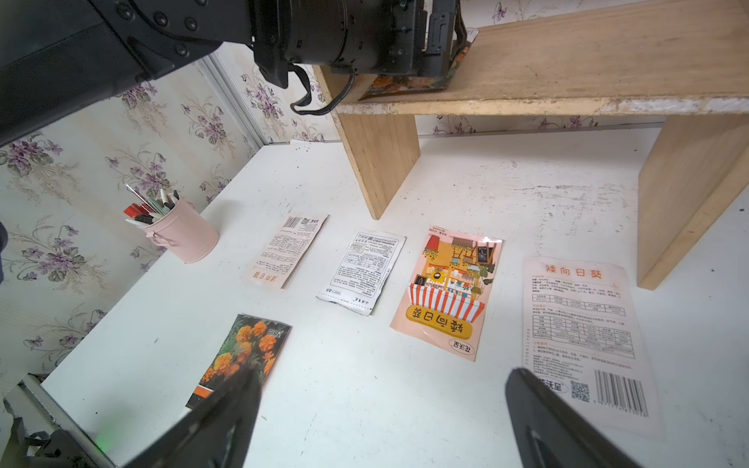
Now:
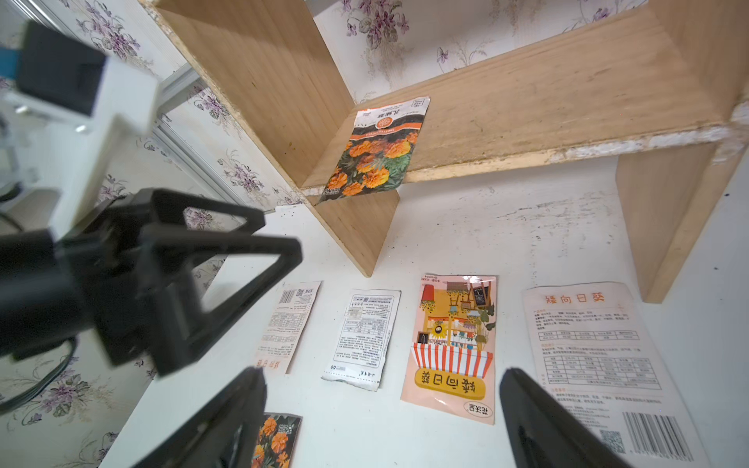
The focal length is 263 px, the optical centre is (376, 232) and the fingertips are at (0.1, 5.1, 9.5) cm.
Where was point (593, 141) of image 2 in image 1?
[650, 95]
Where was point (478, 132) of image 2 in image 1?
[531, 75]
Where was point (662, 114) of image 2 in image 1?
[726, 80]
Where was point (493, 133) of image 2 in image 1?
[547, 78]
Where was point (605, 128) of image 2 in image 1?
[666, 85]
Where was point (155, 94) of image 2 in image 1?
out of view
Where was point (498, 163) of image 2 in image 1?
[548, 105]
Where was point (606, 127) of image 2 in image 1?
[666, 85]
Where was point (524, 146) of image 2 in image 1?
[578, 92]
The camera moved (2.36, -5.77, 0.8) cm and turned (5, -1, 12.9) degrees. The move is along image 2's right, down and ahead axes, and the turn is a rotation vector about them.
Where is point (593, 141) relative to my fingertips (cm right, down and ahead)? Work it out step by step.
Match in image 1: (650, 95)
Lens distortion: small
Without the rotation = (650, 95) rotated by (-5, 1, -12.9) degrees = (612, 66)
Parallax in y = 66 - 141 = -75 px
Pixels from centre = 66 - 232 = -166 px
Depth = (focal length * move down - pixels from centre * move ahead) / parallax = (263 * (-5.77) - (-166) * 0.8) / (-75) = (-1517.51 - (-132.8)) / (-75) = -1384.71 / (-75) = 18.5 cm
Right of the camera: about 15.2 cm
Down from the camera: about -6.0 cm
From the fingertips = (right, down, depth) - fingertips = (15.2, -6.0, 18.5) - (0.1, 5.1, 9.5) = (15.1, -11.1, 9.0) cm
Between the fingers? no
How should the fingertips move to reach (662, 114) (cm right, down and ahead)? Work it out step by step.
Match in image 1: (726, 80)
Lens distortion: small
Without the rotation = (726, 80) rotated by (-5, 1, -12.9) degrees = (679, 36)
Parallax in y = 36 - 114 = -78 px
Pixels from centre = 36 - 232 = -196 px
Depth = (focal length * move down - pixels from centre * move ahead) / parallax = (263 * (-5.77) - (-196) * 0.8) / (-78) = (-1517.51 - (-156.8)) / (-78) = -1360.71 / (-78) = 17.4 cm
Right of the camera: about 18.9 cm
Down from the camera: about -7.3 cm
From the fingertips = (right, down, depth) - fingertips = (18.9, -7.3, 17.4) - (0.1, 5.1, 9.5) = (18.8, -12.4, 7.9) cm
Between the fingers? no
